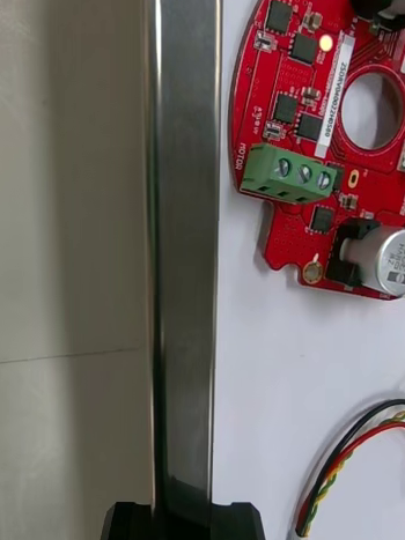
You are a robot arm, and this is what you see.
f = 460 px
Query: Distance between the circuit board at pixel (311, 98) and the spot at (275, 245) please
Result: Approximately 42 mm
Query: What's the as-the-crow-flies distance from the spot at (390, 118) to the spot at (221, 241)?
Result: Approximately 67 mm
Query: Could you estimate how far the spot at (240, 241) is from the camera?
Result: Approximately 136 mm
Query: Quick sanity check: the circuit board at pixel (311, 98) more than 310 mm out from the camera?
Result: No
